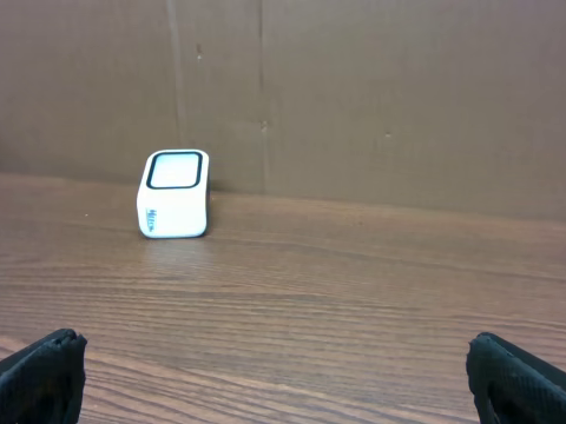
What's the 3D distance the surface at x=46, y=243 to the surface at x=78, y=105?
Best guess: 28.6cm.
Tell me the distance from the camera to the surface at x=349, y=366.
I'd say 32.2cm.
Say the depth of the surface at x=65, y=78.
It's roughly 65.6cm from the lens.
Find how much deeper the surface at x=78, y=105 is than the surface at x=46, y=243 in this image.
About 16.5cm further away.
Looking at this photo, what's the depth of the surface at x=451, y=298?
40.5cm, roughly.
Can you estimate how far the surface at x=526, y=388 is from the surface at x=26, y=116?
About 84.8cm, straight-line.
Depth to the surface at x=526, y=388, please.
7.3cm or so.
